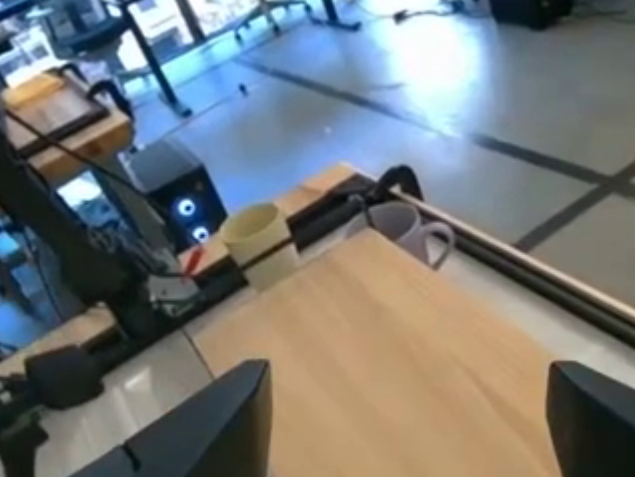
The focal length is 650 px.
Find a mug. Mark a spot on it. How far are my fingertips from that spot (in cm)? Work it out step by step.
Where the fingertips would meet: pixel (429, 389), depth ≈ 10.9 cm
Mug: pixel (393, 217), depth ≈ 74.9 cm
Forward = object depth - fingertip depth = 74.9 - 10.9 = 64.0 cm
Right of the fingertips ≈ 2.1 cm
Down from the fingertips ≈ -8.8 cm
Distance = √(forward² + right² + down²) = √(64.0² + 2.1² + (-8.8)²) = 64.6 cm
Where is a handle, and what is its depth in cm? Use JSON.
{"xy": [437, 229], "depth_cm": 72.9}
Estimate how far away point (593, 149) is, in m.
2.632
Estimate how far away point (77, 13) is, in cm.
415.2
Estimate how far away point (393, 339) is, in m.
0.493
